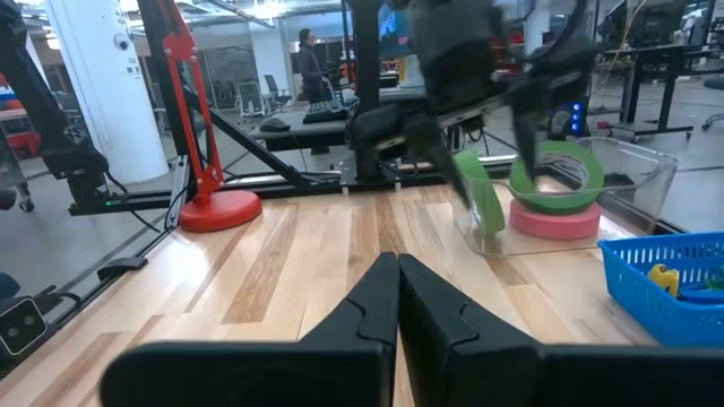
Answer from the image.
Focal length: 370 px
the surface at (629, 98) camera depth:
13.3ft
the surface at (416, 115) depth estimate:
1.0ft
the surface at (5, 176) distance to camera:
10.4ft
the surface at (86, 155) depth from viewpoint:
2.4ft
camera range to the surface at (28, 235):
9.2ft
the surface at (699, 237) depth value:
1.2ft
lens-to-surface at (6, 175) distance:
10.4ft
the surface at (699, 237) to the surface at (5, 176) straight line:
14.6ft
